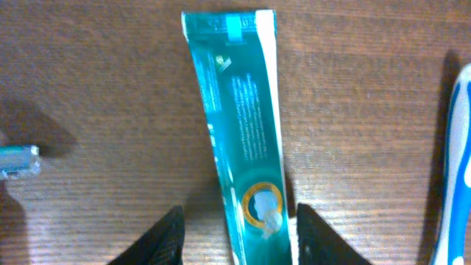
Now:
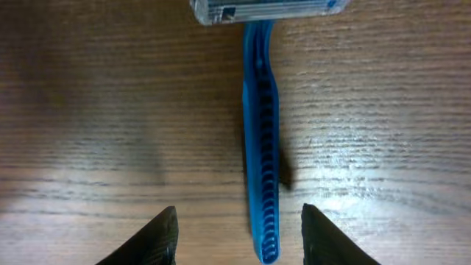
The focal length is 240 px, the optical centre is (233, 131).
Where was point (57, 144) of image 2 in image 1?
out of view
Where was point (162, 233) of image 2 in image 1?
on the gripper
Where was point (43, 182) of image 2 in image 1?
out of view
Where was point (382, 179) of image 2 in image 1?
out of view
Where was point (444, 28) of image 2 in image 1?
[149, 185]
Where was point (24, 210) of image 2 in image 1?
out of view
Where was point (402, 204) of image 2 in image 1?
out of view
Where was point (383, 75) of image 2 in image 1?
[108, 219]
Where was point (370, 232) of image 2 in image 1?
out of view
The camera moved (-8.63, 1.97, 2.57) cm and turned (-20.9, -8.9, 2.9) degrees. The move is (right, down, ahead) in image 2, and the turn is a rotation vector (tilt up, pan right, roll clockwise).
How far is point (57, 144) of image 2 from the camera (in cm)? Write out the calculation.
Same point in image 1: out of view, so can't triangulate
Depth by eye ≈ 10.3 cm
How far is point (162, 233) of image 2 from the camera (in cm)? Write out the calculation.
Same point in image 1: it moves with the camera, so can't triangulate
Depth by eye ≈ 7.7 cm
